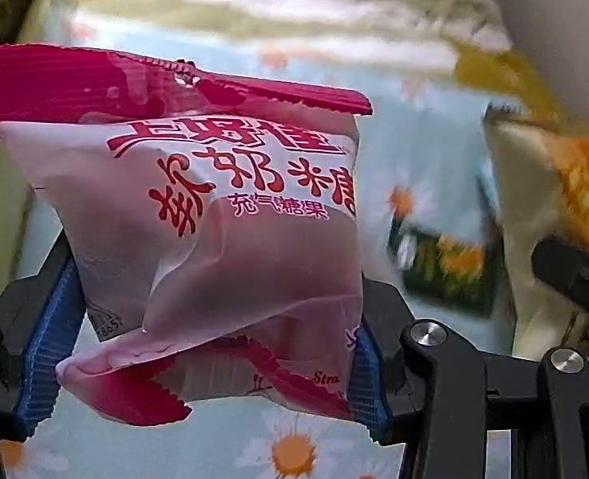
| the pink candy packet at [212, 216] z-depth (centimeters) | 8.4 |
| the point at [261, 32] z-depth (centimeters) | 62.5 |
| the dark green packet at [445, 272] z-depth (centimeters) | 34.2 |
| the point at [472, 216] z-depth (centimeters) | 37.9 |
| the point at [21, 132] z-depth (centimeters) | 8.5 |
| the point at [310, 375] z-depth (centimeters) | 10.2 |
